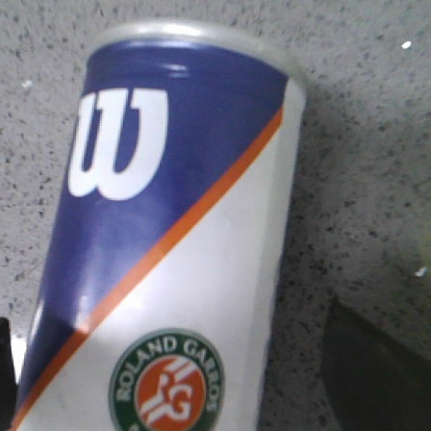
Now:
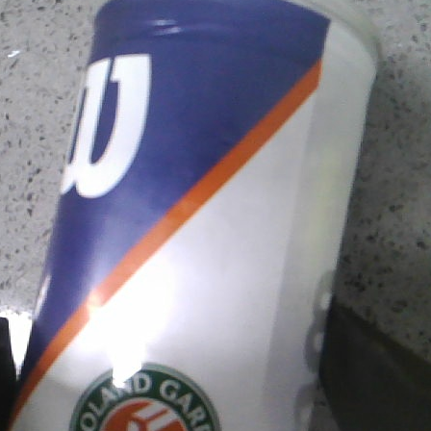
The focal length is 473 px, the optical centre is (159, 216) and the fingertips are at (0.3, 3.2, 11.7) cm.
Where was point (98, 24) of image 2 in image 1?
[99, 58]
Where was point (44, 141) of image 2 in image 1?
[53, 155]
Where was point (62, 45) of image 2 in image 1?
[67, 76]
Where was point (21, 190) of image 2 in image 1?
[34, 196]
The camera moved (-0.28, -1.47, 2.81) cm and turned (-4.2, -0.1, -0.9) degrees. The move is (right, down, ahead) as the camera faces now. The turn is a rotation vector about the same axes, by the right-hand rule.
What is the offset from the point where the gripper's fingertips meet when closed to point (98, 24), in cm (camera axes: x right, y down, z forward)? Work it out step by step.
In image 1: (99, 58)
Lens distortion: small
Without the rotation = (99, 58) rotated by (4.2, 0.1, 0.9) degrees = (101, 18)
Shift in y = 18 - 24 = -6 px, too small to triangulate
Depth ≈ 10.8 cm
Right of the camera = (x - centre x) × depth / focal length = (98 - 159) × 10.8 / 473 = -1.4 cm
Down from the camera = (y - centre y) × depth / focal length = (24 - 216) × 10.8 / 473 = -4.4 cm
Offset = (right, down, depth) - fingertips = (-1.4, -4.4, 10.8) - (0.3, 3.2, 11.7) = (-1.7, -7.6, -0.9) cm
Is that point where the fingertips would close? no
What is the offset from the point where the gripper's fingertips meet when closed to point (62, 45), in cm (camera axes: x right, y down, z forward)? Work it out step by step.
In image 1: (67, 76)
Lens distortion: small
Without the rotation = (67, 76) rotated by (4.2, 0.1, 0.9) degrees = (68, 36)
Shift in y = 36 - 45 = -9 px, too small to triangulate
Depth ≈ 17.5 cm
Right of the camera = (x - centre x) × depth / focal length = (62 - 159) × 17.5 / 473 = -3.6 cm
Down from the camera = (y - centre y) × depth / focal length = (45 - 216) × 17.5 / 473 = -6.3 cm
Offset = (right, down, depth) - fingertips = (-3.6, -6.3, 17.5) - (0.3, 3.2, 11.7) = (-3.9, -9.5, 5.8) cm
Is that point where the fingertips would close? no
